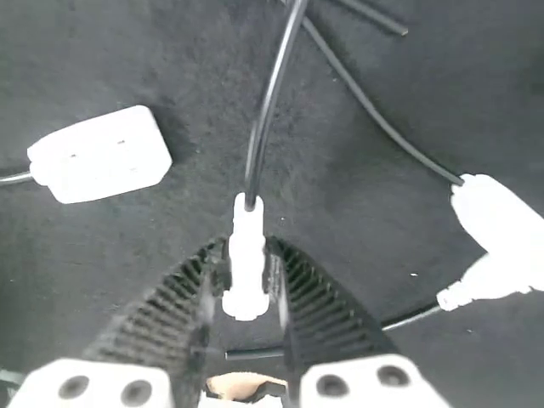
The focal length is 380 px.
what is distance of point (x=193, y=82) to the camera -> It's roughly 160 mm from the lens.
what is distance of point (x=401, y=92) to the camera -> It's roughly 158 mm from the lens.
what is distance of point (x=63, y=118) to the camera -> It's roughly 170 mm from the lens.
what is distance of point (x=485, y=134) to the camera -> It's roughly 165 mm from the lens.
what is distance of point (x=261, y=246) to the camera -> It's roughly 124 mm from the lens.
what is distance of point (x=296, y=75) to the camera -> It's roughly 157 mm from the lens.
